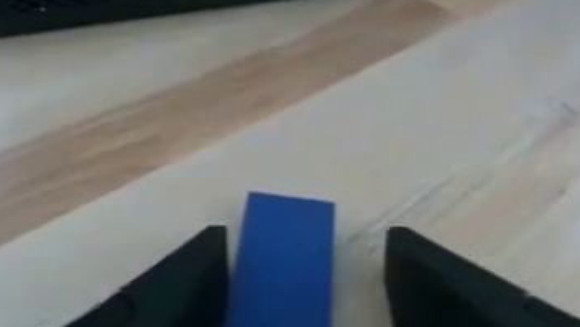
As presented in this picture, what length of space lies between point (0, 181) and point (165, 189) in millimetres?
32

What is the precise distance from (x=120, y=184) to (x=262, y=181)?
27mm

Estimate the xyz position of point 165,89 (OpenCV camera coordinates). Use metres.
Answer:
(-0.030, -0.018, 0.125)

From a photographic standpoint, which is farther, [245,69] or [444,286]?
[245,69]

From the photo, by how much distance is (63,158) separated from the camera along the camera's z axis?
0.11 m

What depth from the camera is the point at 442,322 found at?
0.264 ft

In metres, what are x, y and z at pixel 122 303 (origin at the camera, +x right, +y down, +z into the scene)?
(-0.023, 0.019, 0.072)

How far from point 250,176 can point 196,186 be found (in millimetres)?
11

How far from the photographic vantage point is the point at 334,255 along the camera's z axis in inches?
4.06

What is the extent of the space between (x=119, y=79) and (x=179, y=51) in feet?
0.06

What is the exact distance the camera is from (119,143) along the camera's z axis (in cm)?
10.9

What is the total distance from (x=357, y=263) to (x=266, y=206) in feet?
0.08

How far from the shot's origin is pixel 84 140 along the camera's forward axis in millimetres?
110

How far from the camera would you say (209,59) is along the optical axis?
0.14m

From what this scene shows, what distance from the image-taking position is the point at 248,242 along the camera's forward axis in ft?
0.30

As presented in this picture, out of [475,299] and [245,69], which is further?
[245,69]

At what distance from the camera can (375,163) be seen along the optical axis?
126mm

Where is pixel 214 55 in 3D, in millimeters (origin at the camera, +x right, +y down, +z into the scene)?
(-20, -28, 137)

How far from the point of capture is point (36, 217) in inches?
3.70
